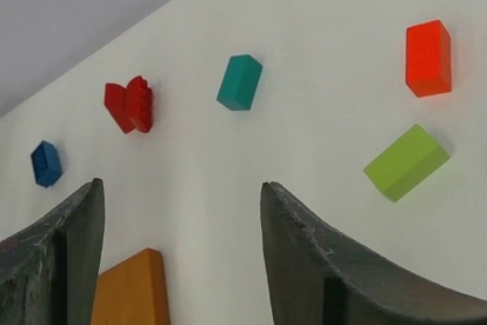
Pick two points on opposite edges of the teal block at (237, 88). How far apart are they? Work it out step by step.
Physical size ≈ 5.8 cm
Endpoints: (231, 110), (249, 54)
Size in the image = √((249 − 231)² + (110 − 54)²) = 59 px
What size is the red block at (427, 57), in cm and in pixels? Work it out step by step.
Physical size ≈ 5.4 cm
Endpoints: (426, 23), (429, 95)
Size in the image = √((429 − 426)² + (95 − 23)²) = 72 px
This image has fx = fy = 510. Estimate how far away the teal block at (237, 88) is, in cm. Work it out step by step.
Depth = focal length × physical size ÷ size in the image = 510 × 5.8 ÷ 59 = 50.1 cm
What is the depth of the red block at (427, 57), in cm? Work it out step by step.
Depth = focal length × physical size ÷ size in the image = 510 × 5.4 ÷ 72 = 38.2 cm
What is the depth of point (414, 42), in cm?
37.9
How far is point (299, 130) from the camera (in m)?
0.451
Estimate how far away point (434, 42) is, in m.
0.369
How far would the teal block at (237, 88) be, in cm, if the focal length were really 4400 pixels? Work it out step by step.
Depth = focal length × physical size ÷ size in the image = 4400 × 5.8 ÷ 59 = 432.5 cm
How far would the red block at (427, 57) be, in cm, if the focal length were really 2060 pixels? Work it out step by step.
Depth = focal length × physical size ÷ size in the image = 2060 × 5.4 ÷ 72 = 154.5 cm
